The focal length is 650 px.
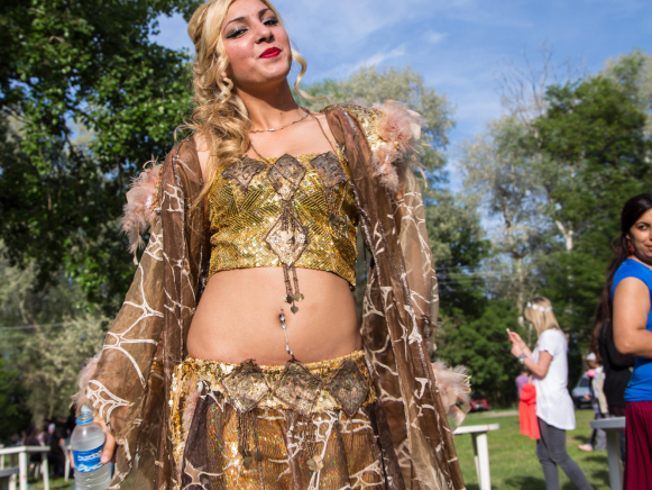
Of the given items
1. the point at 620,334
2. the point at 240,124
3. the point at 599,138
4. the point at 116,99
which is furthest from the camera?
the point at 599,138

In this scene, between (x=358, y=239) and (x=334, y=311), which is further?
(x=358, y=239)

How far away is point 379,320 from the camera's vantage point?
7.13 ft

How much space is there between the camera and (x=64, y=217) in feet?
37.5

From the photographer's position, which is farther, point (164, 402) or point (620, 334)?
point (620, 334)

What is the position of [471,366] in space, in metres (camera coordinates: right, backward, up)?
(8.12, -36.03, -6.77)

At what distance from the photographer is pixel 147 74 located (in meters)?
10.4

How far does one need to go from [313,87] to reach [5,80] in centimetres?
1616

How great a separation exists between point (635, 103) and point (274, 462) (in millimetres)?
36567

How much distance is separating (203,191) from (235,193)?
14cm

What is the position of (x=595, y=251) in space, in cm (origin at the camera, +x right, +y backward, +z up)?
(1193, -2844, -27)

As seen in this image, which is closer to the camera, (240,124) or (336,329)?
(336,329)

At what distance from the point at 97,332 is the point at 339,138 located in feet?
93.3

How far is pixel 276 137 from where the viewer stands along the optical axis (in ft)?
7.73

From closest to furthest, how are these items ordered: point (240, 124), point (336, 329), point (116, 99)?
point (336, 329) < point (240, 124) < point (116, 99)

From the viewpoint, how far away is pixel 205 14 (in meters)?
2.49

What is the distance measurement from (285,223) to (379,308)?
0.42m

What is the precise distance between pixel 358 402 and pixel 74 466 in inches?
33.9

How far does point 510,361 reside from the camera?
37885 millimetres

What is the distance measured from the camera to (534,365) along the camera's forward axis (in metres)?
6.42

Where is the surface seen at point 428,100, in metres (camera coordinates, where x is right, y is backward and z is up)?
(4.14, -26.30, 5.84)

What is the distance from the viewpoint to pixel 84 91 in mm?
10597

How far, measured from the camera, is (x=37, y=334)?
32.9 meters
